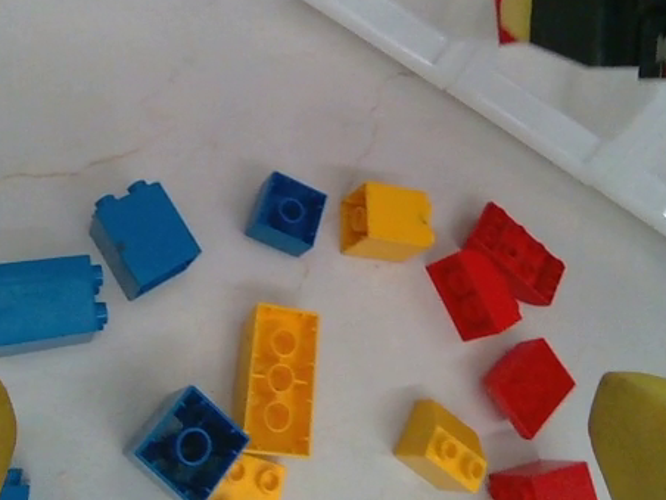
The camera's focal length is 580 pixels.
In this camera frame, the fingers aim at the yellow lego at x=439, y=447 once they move down.
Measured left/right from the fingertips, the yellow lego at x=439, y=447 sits 2.6 inches to the right.
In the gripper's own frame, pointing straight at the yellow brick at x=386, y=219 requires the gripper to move down.
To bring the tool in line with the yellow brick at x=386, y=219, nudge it right.
